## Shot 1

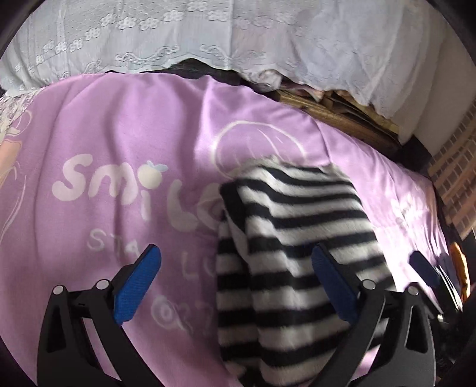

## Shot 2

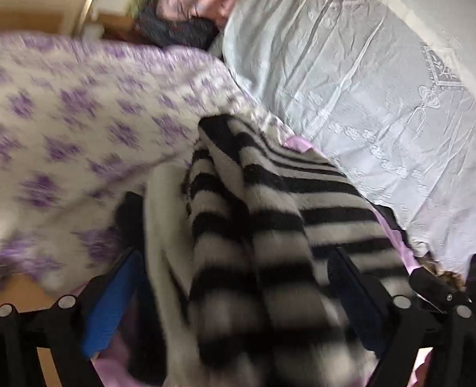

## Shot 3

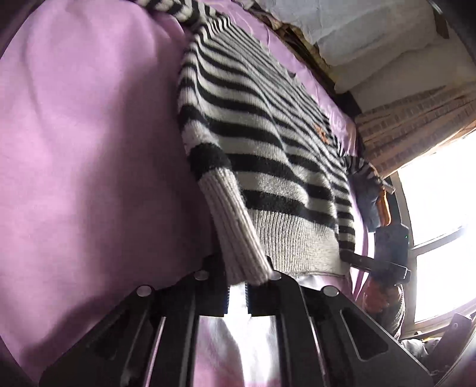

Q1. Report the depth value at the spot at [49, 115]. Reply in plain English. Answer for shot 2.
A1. Its depth is about 23.3 centimetres.

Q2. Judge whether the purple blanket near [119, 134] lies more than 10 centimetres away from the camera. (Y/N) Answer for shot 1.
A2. Y

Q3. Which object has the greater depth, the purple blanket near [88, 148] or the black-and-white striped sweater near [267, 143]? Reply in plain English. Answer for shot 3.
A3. It's the black-and-white striped sweater.

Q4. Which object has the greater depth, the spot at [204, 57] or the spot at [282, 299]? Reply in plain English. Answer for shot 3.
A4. The spot at [204, 57] is further.

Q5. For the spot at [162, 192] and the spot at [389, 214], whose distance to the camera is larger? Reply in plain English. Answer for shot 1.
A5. Farther: the spot at [389, 214]

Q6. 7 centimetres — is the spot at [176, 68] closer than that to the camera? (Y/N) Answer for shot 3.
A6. N

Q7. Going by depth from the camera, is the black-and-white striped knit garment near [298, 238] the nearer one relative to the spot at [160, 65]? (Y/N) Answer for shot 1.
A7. Y

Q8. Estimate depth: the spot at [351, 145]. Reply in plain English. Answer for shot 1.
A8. Around 33.9 centimetres.

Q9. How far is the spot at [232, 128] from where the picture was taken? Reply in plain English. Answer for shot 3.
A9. I'd estimate 14.4 centimetres.

